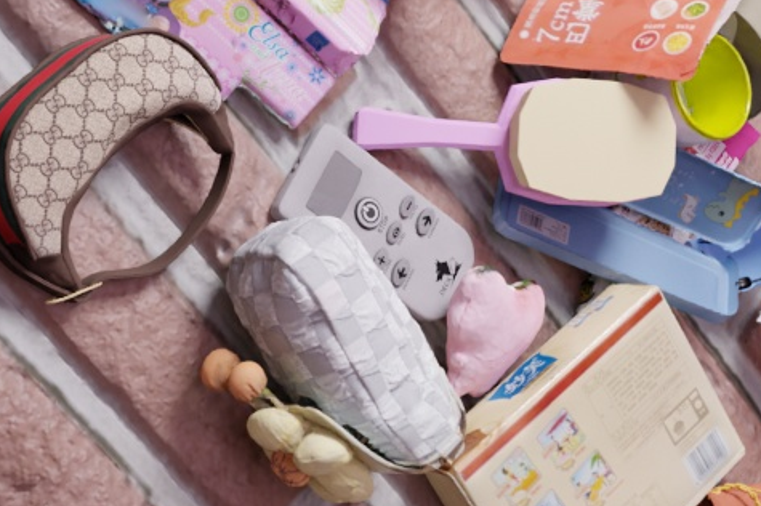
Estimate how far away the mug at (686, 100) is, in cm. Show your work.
Edges: (619, 81), (727, 37)
Actual span across the line of sight ≈ 8.9 cm
Apparent span = √((727 − 619)² + (81 − 37)²) = 117 px
Focal length ≈ 1470 px
Depth = focal length × actual span ÷ apparent span = 1470 × 8.9 ÷ 117 = 111.8 cm
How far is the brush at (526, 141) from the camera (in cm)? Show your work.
Edges: (354, 141), (676, 141)
Actual span across the line of sight ≈ 22.4 cm
Apparent span = 676 − 354 = 322 px
Depth = focal length × actual span ÷ apparent span = 1470 × 22.4 ÷ 322 = 102.3 cm
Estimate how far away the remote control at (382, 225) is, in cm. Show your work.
Edges: (300, 148), (473, 266)
Actual span across the line of sight ≈ 14.1 cm
Apparent span = √((473 − 300)² + (266 − 148)²) = 209 px
Depth = focal length × actual span ÷ apparent span = 1470 × 14.1 ÷ 209 = 99.2 cm
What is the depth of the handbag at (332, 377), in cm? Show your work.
Edges: (265, 227), (439, 469)
Actual span across the line of sight ≈ 18.2 cm
Apparent span = √((439 − 265)² + (469 − 227)²) = 298 px
Depth = focal length × actual span ÷ apparent span = 1470 × 18.2 ÷ 298 = 89.8 cm
